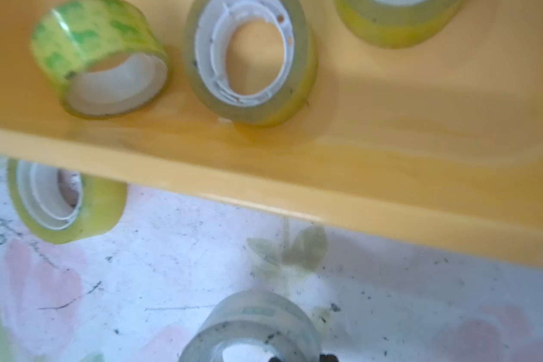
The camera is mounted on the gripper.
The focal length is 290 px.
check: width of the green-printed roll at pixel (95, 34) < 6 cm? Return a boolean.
True
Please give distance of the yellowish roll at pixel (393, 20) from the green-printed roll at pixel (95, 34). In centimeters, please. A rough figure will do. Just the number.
9
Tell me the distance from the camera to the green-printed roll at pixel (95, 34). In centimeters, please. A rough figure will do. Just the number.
9
